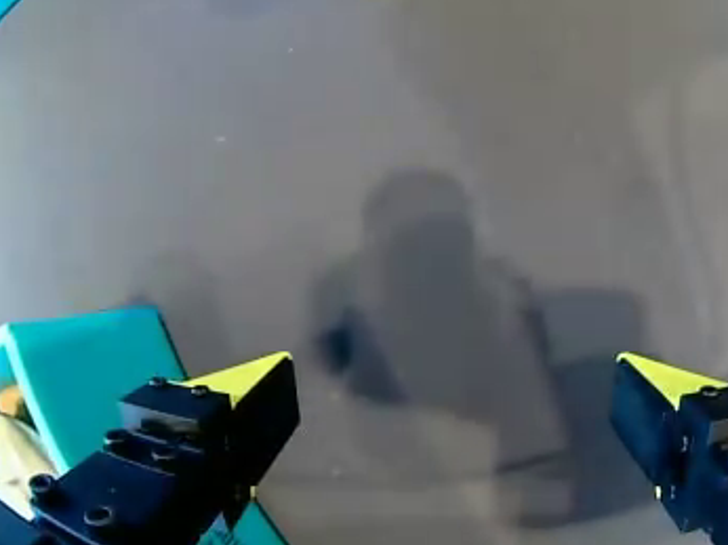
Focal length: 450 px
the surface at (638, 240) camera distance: 256 mm.
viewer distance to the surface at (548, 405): 270 mm.
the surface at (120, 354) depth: 251 mm.
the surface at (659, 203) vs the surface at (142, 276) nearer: The surface at (659, 203).
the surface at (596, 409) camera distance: 265 mm.
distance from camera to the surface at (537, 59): 261 mm.
